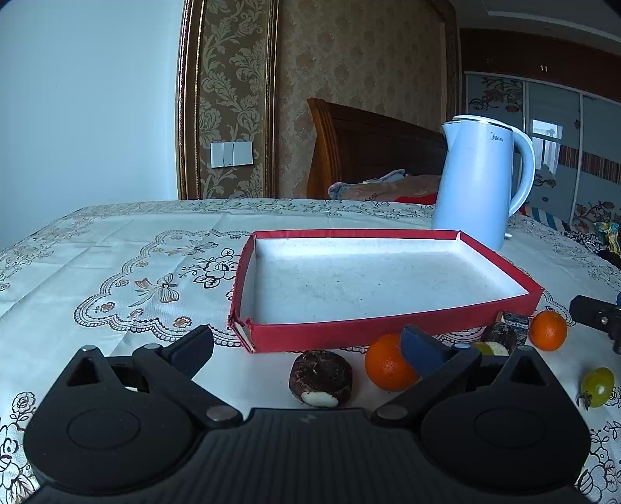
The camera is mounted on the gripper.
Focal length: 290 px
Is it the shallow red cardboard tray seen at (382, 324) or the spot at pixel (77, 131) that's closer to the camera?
shallow red cardboard tray seen at (382, 324)
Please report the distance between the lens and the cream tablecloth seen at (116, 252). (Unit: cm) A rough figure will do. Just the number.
38
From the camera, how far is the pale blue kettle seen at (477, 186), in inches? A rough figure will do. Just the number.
17
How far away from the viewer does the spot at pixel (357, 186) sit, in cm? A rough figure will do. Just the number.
126
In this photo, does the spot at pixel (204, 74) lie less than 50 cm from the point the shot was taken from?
no
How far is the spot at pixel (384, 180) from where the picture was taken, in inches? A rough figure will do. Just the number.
60
